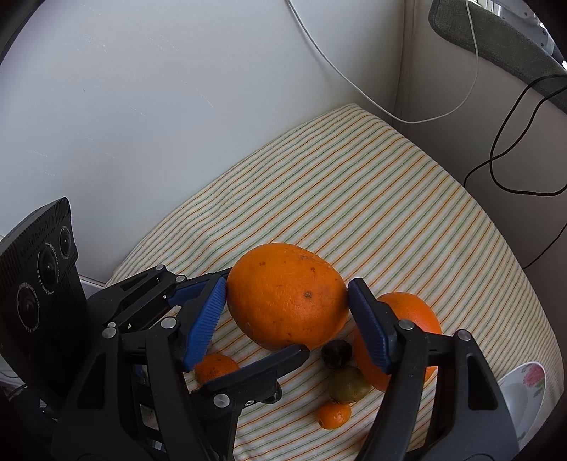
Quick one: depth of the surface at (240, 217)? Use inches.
8.1
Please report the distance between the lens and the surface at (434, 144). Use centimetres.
29.0
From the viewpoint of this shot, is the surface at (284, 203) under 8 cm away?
No.
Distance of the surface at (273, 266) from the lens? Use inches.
4.2
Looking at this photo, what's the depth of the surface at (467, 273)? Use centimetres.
13.7
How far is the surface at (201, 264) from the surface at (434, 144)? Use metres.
0.392
